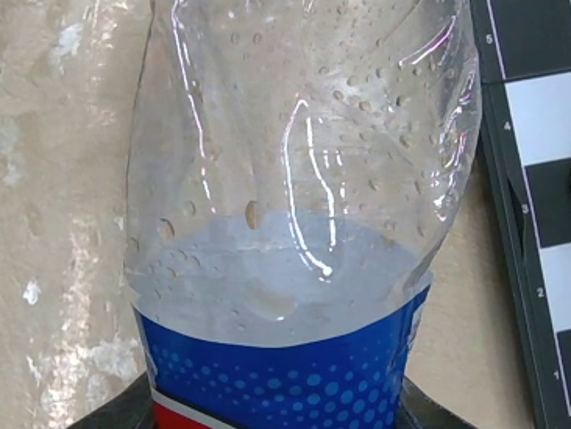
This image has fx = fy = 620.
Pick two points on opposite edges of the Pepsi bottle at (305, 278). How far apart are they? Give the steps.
Real size ≈ 4.7 cm
Opposite edges: (127, 273), (429, 282)
Size in pixels = √((429 - 127)² + (282 - 273)²) = 302 px
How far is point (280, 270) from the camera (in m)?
0.082
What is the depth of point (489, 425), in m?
0.273
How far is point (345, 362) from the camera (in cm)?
8.7
